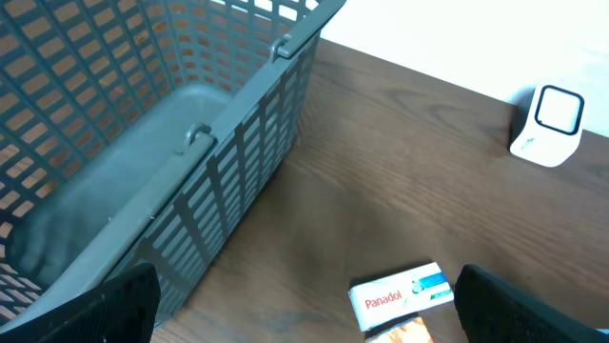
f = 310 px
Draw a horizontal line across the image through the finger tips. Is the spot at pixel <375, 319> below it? Yes.
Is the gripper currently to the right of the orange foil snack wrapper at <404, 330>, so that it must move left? No.
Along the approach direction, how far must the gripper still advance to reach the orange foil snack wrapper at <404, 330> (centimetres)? 17.7 centimetres.
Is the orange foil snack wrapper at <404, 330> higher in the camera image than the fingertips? No.
